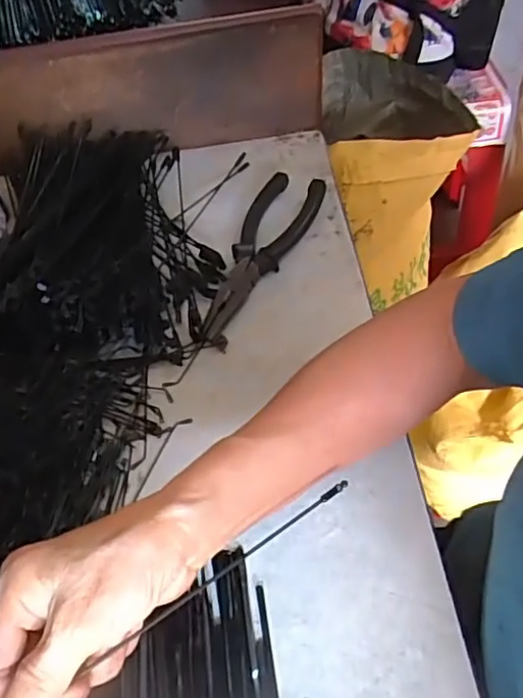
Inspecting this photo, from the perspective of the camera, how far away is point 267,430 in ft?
1.037

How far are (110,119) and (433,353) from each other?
38.8 cm

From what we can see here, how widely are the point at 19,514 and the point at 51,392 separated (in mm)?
88

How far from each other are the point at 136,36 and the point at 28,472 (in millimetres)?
372

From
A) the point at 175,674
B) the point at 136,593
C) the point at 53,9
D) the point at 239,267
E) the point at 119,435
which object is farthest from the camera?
the point at 53,9

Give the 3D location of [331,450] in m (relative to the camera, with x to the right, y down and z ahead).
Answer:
(0.037, 0.053, 0.327)

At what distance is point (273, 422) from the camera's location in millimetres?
320

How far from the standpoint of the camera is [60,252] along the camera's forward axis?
45.8cm

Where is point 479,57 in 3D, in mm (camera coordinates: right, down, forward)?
(355, -474, 964)

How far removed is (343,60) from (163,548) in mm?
737

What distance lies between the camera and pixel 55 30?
2.236 feet

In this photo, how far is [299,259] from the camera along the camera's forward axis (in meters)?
0.486

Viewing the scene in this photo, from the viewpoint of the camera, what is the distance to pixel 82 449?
0.406m

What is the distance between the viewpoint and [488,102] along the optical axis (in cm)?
98.5

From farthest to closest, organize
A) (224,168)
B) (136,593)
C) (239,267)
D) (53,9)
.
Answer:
1. (53,9)
2. (224,168)
3. (239,267)
4. (136,593)

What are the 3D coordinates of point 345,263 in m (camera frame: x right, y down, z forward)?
(0.067, -0.069, 0.483)

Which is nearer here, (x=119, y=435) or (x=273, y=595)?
(x=273, y=595)

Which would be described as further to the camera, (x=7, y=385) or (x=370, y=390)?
(x=7, y=385)

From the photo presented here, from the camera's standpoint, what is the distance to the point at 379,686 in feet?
1.053

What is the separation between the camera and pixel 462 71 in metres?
0.986

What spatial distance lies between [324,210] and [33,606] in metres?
0.373

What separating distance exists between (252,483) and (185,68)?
0.391m

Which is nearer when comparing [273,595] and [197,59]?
[273,595]
